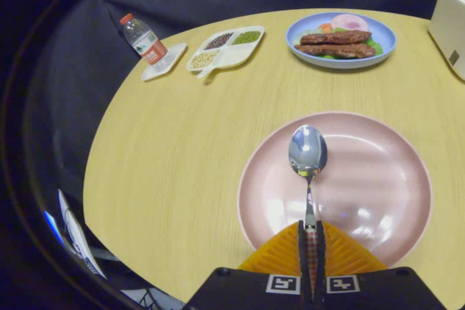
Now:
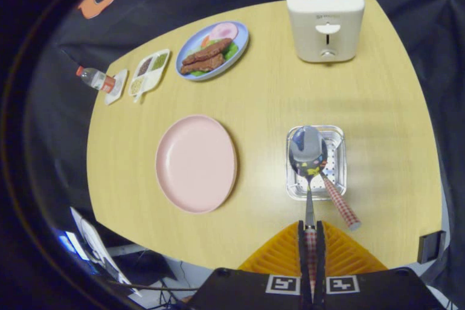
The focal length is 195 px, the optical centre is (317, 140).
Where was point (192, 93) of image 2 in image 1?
[316, 82]
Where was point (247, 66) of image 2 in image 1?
[398, 67]
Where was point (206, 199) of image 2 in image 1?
hidden
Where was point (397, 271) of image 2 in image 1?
on the gripper
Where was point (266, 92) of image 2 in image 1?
[435, 104]
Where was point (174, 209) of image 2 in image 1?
hidden
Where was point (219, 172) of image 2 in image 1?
[385, 214]
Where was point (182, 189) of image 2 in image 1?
hidden
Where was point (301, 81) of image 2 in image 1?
out of view
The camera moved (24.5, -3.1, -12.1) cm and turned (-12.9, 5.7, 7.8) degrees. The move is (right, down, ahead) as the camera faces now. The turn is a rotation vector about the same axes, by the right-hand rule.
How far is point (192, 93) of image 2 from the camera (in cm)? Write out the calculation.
Same point in image 1: (316, 82)
Lens distortion: too large to triangulate
Depth ≈ 37.0 cm
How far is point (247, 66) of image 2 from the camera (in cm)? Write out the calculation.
Same point in image 1: (398, 67)
Lens distortion: too large to triangulate
Depth ≈ 38.2 cm
